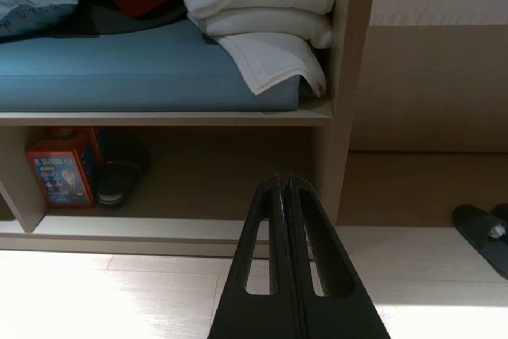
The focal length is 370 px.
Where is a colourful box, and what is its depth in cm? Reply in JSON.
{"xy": [61, 159], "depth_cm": 98.0}
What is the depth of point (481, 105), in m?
1.218
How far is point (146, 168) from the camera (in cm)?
119.8
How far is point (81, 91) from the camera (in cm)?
75.0
